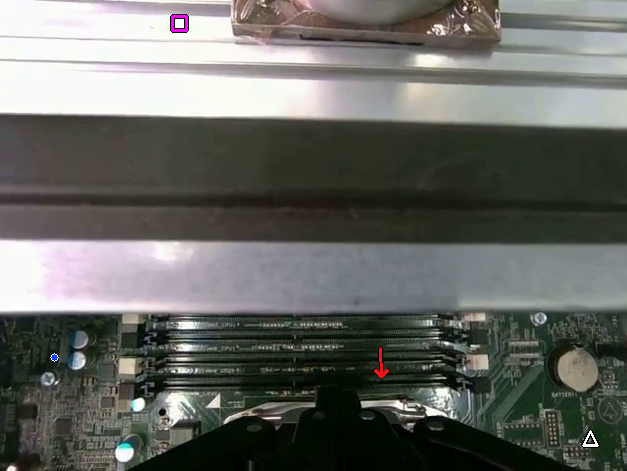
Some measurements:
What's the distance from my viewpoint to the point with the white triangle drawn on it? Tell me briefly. Roughly 184 millimetres.
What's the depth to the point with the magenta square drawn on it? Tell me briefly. Estimated at 220 millimetres.
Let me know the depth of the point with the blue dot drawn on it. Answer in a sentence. It's about 176 millimetres away.
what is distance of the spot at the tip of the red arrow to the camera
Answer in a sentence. The depth is 181 millimetres.
